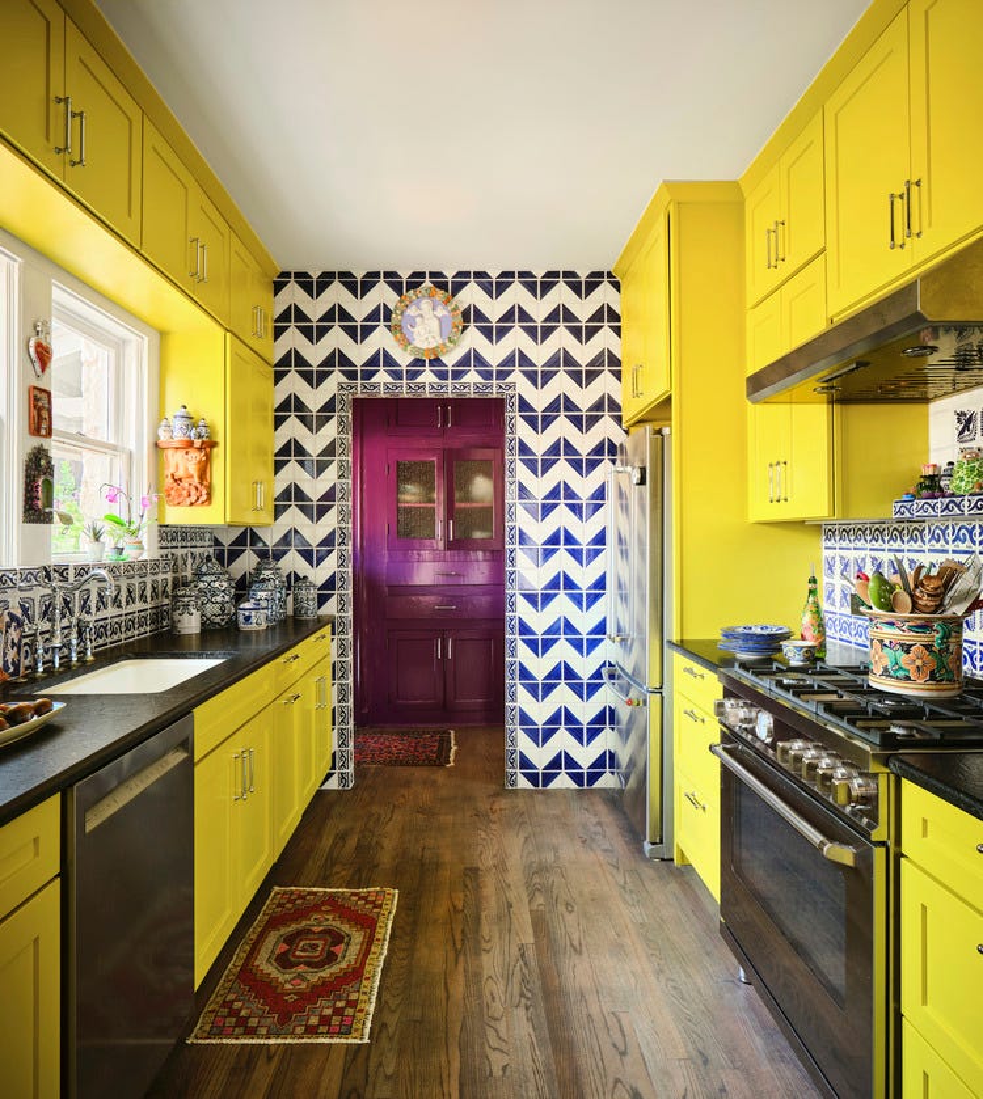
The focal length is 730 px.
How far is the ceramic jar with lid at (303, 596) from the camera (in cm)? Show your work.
Opposite edges: (304, 577), (305, 619)
True span ≈ 21.7 cm
Span in the image = √((305 - 304)² + (619 - 577)²) = 42 px
Depth = focal length · true span / span in the image = 730 · 21.7 / 42 = 377.2 cm
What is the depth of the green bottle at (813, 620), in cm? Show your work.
Opposite edges: (815, 575), (815, 656)
True span ≈ 25.9 cm
Span in the image = 656 - 575 = 81 px
Depth = focal length · true span / span in the image = 730 · 25.9 / 81 = 233.4 cm
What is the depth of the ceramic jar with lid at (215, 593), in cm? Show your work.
Opposite edges: (210, 557), (221, 629)
True span ≈ 33.5 cm
Span in the image = √((221 - 210)² + (629 - 557)²) = 73 px
Depth = focal length · true span / span in the image = 730 · 33.5 / 73 = 335.0 cm
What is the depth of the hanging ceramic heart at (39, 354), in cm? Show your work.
Opposite edges: (38, 335), (40, 377)
True span ≈ 13.0 cm
Span in the image = √((40 - 38)² + (377 - 335)²) = 42 px
Depth = focal length · true span / span in the image = 730 · 13.0 / 42 = 226.0 cm
